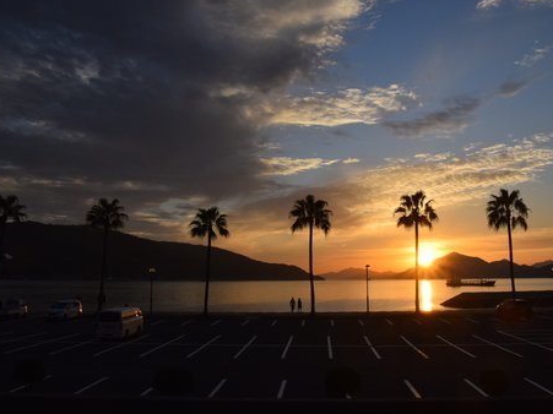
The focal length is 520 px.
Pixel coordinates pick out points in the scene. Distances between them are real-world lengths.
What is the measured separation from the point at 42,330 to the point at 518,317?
143 feet

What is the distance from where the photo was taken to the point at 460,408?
12.6 metres

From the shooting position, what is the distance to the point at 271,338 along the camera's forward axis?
4014cm

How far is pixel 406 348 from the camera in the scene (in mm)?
34484

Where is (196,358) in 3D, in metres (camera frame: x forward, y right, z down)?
(31.88, -4.69, 8.98)

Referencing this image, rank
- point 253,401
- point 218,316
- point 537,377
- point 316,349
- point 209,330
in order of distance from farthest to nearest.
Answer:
point 218,316, point 209,330, point 316,349, point 537,377, point 253,401

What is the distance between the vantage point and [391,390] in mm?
22769

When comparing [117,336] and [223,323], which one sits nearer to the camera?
[117,336]

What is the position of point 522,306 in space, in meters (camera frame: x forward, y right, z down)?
(50.80, 24.40, 9.93)

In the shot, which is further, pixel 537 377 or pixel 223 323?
pixel 223 323

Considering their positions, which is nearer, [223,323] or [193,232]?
[223,323]

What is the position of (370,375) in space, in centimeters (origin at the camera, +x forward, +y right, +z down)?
(2599, 468, 833)

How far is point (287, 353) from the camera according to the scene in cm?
3324

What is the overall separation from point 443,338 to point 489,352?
20.7ft

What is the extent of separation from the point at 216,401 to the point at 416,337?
2949 centimetres

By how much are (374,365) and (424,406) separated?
54.3 feet

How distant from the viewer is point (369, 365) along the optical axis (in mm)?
28745

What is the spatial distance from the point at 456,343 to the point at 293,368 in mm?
14352

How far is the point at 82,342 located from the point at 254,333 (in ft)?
42.0

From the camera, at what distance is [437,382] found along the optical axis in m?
24.0

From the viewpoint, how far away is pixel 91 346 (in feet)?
121

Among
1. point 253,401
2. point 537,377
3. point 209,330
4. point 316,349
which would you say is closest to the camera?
point 253,401

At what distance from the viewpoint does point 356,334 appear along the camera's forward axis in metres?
41.6
